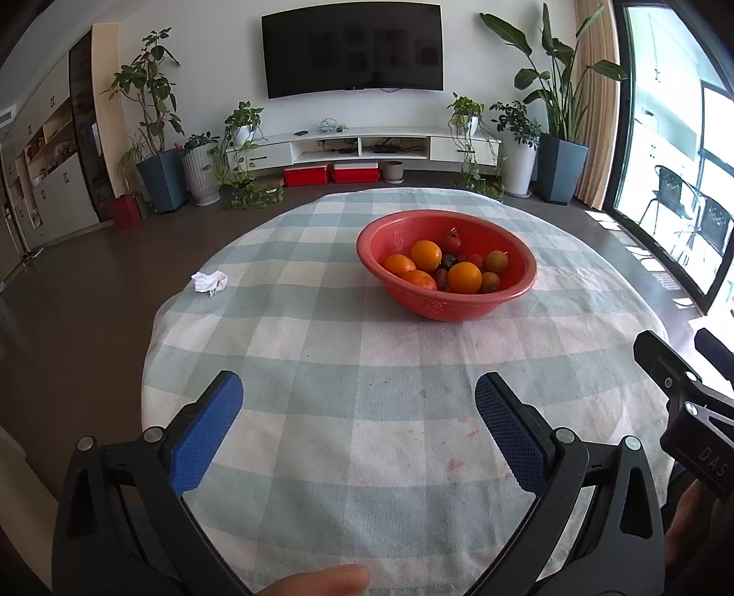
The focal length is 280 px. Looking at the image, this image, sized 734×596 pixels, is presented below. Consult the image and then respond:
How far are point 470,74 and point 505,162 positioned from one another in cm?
78.1

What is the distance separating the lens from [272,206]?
72.51 inches

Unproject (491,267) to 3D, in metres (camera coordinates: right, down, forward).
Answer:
(0.153, -0.031, 0.300)

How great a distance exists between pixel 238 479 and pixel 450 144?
2065mm

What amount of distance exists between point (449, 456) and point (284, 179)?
7.577 feet

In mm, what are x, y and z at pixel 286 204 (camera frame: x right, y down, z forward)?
(-497, -618, 1843)

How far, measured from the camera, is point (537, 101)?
1581 mm

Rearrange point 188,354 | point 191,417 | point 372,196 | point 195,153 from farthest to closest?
point 195,153, point 372,196, point 188,354, point 191,417

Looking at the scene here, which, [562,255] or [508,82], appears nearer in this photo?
[562,255]

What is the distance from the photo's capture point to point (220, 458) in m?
0.172

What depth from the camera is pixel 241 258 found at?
0.388 metres

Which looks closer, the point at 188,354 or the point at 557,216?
the point at 188,354

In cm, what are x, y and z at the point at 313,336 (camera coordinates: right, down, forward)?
(-4.3, 4.1, 27.1)

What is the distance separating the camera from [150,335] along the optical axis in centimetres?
98.9

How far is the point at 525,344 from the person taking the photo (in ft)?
0.809

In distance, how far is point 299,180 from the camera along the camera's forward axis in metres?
2.081

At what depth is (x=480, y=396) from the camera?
0.102 metres

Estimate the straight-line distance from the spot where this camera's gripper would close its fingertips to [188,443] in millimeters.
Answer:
84

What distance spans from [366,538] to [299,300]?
24.5 centimetres

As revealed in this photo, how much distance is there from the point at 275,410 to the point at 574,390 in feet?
0.884

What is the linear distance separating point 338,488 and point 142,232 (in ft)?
8.339

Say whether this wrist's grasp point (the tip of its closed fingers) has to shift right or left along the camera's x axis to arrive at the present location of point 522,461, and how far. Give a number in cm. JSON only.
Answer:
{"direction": "right", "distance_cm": 5.1}

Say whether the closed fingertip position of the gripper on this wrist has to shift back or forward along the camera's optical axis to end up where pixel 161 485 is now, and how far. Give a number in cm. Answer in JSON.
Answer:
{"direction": "back", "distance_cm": 8.8}

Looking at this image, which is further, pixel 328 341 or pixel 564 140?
pixel 564 140

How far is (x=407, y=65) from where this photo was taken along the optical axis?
1578mm

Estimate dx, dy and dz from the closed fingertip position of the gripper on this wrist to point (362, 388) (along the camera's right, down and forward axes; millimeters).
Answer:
(4, 43, 94)

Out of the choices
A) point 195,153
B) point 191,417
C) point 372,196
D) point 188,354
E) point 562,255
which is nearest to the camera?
point 191,417
